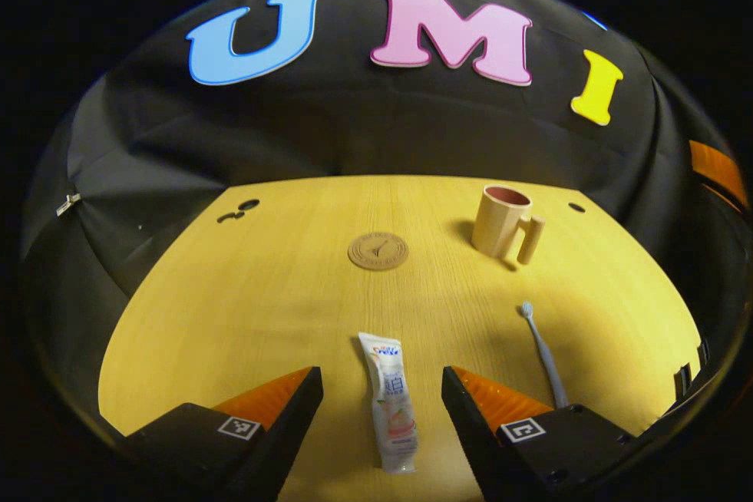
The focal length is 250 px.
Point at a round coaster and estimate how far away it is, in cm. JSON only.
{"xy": [378, 251], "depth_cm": 37.2}
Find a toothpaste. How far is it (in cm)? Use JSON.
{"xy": [391, 401], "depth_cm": 18.7}
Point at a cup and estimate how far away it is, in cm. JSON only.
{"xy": [501, 222], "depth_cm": 32.0}
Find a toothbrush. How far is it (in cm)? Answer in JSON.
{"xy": [544, 352], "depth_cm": 22.9}
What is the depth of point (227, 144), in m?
0.419
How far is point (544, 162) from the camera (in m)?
0.501
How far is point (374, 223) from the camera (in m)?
0.433
